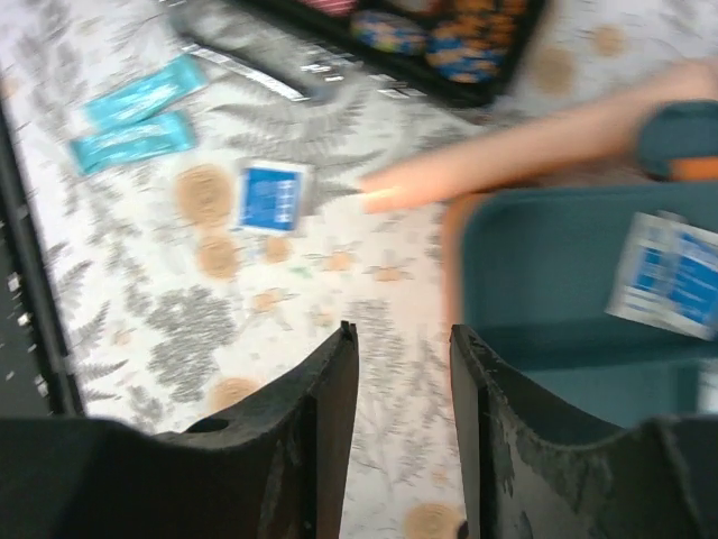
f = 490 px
I want to know how far the spot at pixel [644, 282] is from the camera.
Answer: 8.2 inches
Please verify whether the lens is less than 1.8 inches from the spot at pixel [324, 431].
Answer: No
Which is the far one, the spot at pixel [375, 140] or the spot at pixel [567, 370]?
Answer: The spot at pixel [375, 140]
which one is more distant the spot at pixel [551, 252] or the spot at pixel [139, 298]
Answer: The spot at pixel [139, 298]
What is the depth value of the spot at pixel [563, 200]?
Answer: 7.3 inches
what's the real distance the spot at pixel [567, 370] to the spot at pixel [551, 252]
Answer: 2.1 inches
Distance between the spot at pixel [139, 298] and the spot at pixel [324, 431] please
Answer: 11.6 inches
